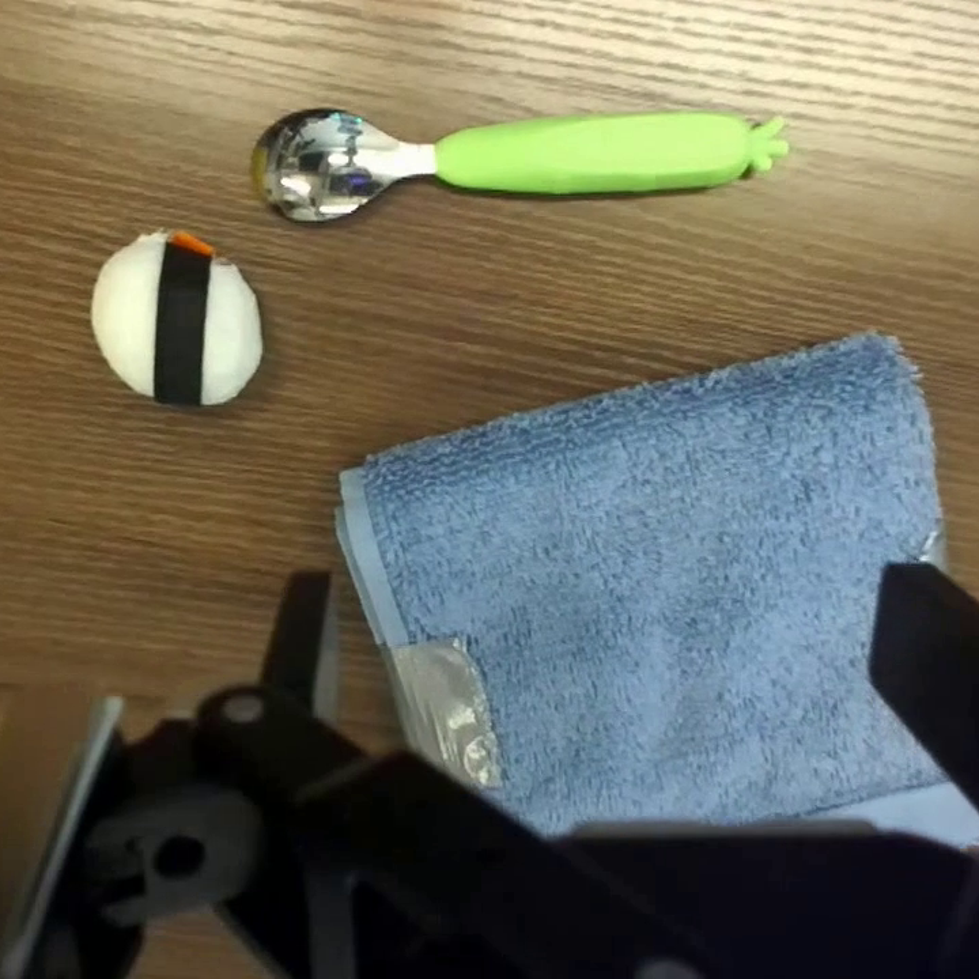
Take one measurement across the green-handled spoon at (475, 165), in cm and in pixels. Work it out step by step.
Physical size ~ 15.2 cm
Endpoints: (253, 165), (771, 165)
Apparent size = 771 - 253 = 518 px
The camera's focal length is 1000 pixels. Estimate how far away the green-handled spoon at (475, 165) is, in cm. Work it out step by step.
Depth = focal length * physical size / apparent size = 1000 * 15.2 / 518 = 29.3 cm
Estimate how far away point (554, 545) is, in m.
0.300
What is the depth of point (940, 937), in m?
0.082
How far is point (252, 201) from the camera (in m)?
0.300
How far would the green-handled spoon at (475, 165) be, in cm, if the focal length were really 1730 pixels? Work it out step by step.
Depth = focal length * physical size / apparent size = 1730 * 15.2 / 518 = 50.8 cm
